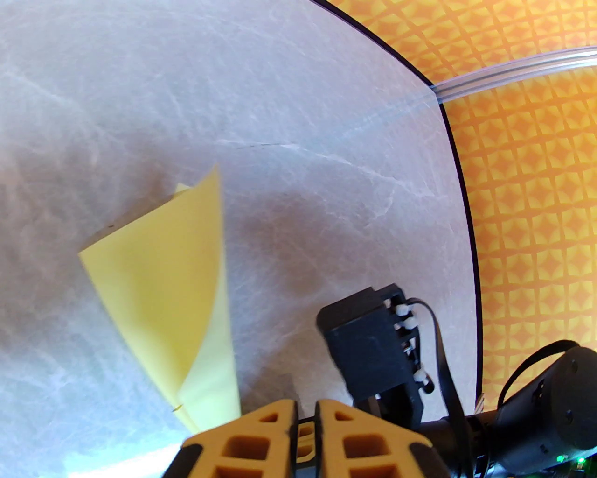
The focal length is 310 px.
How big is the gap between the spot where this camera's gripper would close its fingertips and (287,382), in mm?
123

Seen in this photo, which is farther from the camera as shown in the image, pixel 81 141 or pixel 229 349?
pixel 229 349

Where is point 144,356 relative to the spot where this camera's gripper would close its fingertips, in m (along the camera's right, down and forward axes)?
(-0.075, 0.010, 0.051)

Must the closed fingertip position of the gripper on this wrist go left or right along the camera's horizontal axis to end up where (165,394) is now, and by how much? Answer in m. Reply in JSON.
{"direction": "left", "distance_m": 0.067}

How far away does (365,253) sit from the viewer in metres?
0.286

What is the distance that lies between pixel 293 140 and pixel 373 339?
17.1cm

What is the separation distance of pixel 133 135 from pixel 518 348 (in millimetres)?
756

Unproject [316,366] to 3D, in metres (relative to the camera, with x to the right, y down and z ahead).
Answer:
(0.015, 0.088, 0.227)

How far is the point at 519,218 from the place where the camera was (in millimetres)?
529

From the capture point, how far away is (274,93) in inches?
9.08

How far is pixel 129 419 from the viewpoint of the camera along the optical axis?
0.129 meters

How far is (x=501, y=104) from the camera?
1.691 feet

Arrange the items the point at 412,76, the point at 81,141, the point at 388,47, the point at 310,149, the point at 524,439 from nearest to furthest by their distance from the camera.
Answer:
the point at 524,439 < the point at 81,141 < the point at 310,149 < the point at 388,47 < the point at 412,76

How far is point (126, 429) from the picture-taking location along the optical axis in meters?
0.126

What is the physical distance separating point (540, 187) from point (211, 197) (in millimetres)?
640

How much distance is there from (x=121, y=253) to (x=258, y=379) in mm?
115

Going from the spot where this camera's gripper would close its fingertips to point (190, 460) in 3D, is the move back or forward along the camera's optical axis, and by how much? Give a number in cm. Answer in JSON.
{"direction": "back", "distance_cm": 3.8}

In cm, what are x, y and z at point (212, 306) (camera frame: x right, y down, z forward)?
(-4.9, 3.2, 17.6)

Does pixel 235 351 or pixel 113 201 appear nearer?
pixel 113 201

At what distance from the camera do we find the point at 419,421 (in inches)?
5.25

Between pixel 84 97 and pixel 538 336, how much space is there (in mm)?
793

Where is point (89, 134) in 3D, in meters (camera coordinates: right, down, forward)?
(-0.113, -0.063, 0.131)

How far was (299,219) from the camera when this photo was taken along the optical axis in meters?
0.233

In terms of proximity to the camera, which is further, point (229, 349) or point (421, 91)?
point (421, 91)

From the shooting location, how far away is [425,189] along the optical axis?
0.408 meters

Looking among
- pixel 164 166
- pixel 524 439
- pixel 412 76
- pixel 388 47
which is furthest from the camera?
pixel 412 76
